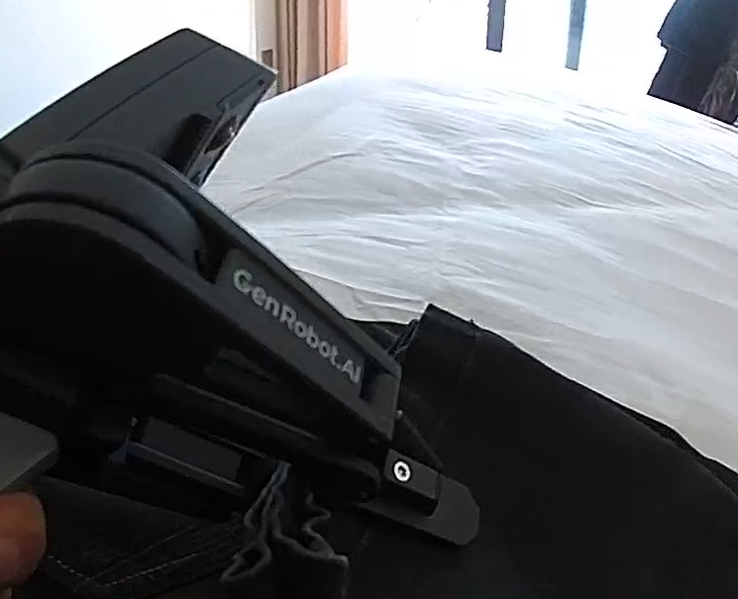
How far into the scene is the point at (699, 86), counting from the camera?

5.6 feet

Guess how far the point at (481, 17) is from the lens.

8.8 feet

How far off is the point at (579, 60) from the point at (329, 17)?

3.9 feet

Guess how far the point at (279, 185) is from the lens.

1.6 feet

Can you estimate how far the point at (427, 257) is from the point at (122, 95)?

0.9 feet

In terms of depth, which comes first from the camera: the point at (579, 60) or the point at (122, 95)?

The point at (122, 95)

